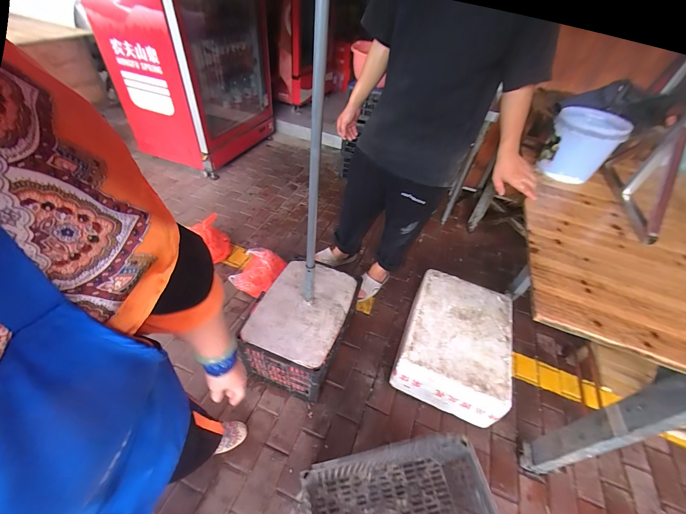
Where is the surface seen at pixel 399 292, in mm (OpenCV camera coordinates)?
(314, 197, 1637)

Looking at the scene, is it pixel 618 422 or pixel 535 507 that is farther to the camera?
pixel 535 507

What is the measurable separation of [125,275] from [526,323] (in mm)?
1691

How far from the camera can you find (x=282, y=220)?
2082 mm

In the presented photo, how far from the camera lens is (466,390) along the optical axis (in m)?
1.088

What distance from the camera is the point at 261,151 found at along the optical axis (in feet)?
8.921

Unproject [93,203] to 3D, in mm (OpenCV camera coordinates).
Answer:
(-135, -29, 160)

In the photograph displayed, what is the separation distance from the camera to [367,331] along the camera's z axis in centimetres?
147.6

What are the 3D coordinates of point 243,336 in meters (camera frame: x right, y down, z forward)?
(-0.363, 0.289, 1.077)

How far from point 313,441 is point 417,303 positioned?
707mm

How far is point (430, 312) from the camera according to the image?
128.9 cm

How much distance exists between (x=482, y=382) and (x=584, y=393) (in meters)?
0.567

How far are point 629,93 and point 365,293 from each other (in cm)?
149.1

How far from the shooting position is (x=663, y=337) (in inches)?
22.40

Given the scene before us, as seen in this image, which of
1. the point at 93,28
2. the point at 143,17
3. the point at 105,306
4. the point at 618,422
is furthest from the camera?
the point at 93,28

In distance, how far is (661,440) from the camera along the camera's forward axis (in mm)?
1233

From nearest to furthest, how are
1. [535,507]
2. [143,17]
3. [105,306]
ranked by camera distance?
[105,306] < [535,507] < [143,17]

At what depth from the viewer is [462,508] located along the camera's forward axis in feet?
3.179

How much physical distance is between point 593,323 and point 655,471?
1.204m

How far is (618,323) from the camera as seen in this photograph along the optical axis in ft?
1.898

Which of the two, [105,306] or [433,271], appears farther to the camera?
[433,271]

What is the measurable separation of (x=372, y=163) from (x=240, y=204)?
1380 mm
